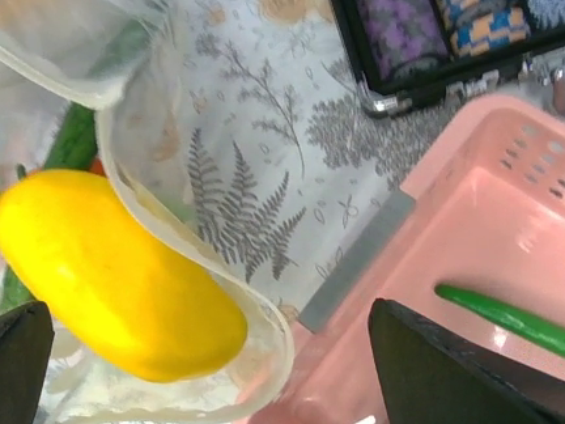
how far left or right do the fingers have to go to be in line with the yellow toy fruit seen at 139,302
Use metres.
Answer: left by 0.028 m
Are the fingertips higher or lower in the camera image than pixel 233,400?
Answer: higher
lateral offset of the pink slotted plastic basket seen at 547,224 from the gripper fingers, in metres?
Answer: right by 0.193 m
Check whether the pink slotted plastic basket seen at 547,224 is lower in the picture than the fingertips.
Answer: no
